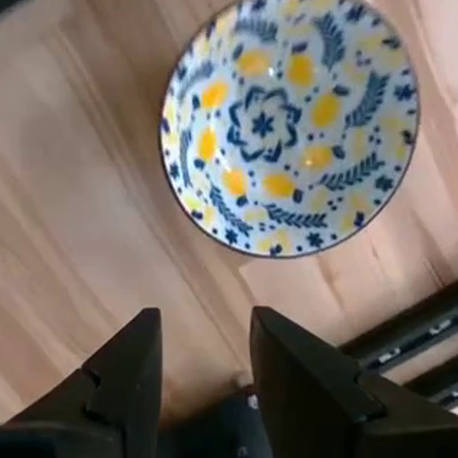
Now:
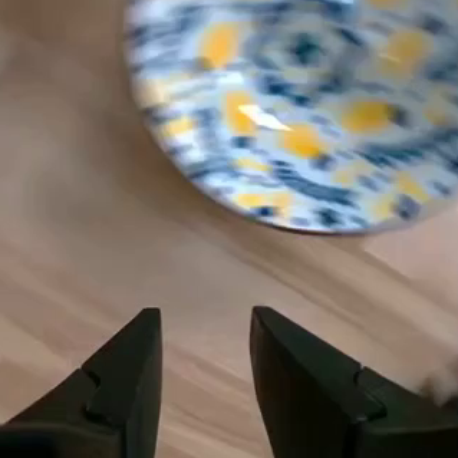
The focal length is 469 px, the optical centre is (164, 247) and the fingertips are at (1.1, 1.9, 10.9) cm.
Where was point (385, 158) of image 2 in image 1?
[278, 217]
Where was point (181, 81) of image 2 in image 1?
[185, 108]
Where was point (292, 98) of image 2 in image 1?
[239, 150]
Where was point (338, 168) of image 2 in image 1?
[247, 208]
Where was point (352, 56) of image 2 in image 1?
[286, 143]
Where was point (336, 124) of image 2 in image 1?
[258, 180]
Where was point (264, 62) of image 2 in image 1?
[235, 119]
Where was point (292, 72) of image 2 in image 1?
[246, 133]
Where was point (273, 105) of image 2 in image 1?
[226, 149]
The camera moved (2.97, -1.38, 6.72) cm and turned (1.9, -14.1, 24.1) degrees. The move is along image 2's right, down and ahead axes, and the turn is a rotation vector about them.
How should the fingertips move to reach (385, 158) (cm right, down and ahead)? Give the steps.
Same point in image 1: (278, 217)
Lens distortion: small
With the camera's turn undone = (278, 217) rotated by (-1.9, 14.1, -24.1) degrees = (385, 157)
Shift in y = 157 - 158 = -1 px, too small to triangulate
Depth by eye ~ 16.3 cm
Right of the camera = (x - centre x) * depth / focal length = (385 - 164) * 16.3 / 469 = 7.7 cm
Down from the camera = (y - centre y) * depth / focal length = (158 - 247) * 16.3 / 469 = -3.1 cm
From the fingertips = (right, down, depth) - fingertips = (7.7, -3.1, 16.3) - (1.1, 1.9, 10.9) = (6.6, -5.0, 5.4) cm
Would closing now pinch that exact spot? no
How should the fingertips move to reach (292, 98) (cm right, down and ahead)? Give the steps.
Same point in image 1: (239, 150)
Lens distortion: small
With the camera's turn undone = (239, 150) rotated by (-1.9, 14.1, -24.1) degrees = (313, 112)
Shift in x = 313 - 292 = 21 px
Pixels from centre = 313 - 164 = 149 px
Depth = (focal length * move right - pixels from centre * move ahead) / shift = (469 * 2.97 - 149 * 6.72) / 21 = (1392.93 - 1001.28) / 21 = 391.65 / 21 = 18.6 cm
Right of the camera = (x - centre x) * depth / focal length = (292 - 164) * 18.6 / 469 = 5.1 cm
Down from the camera = (y - centre y) * depth / focal length = (98 - 247) * 18.6 / 469 = -5.9 cm
From the fingertips = (right, down, depth) - fingertips = (5.1, -5.9, 18.6) - (1.1, 1.9, 10.9) = (4.0, -7.8, 7.7) cm
Would closing now pinch that exact spot? no
